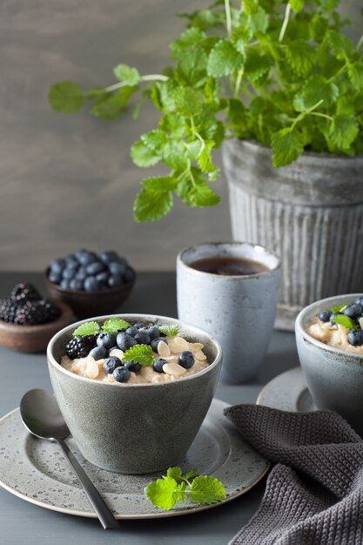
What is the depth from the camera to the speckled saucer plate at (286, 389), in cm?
94.4
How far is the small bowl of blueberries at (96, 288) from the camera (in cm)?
108.6
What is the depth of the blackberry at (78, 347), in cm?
83.7
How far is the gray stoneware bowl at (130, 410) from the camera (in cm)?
80.6
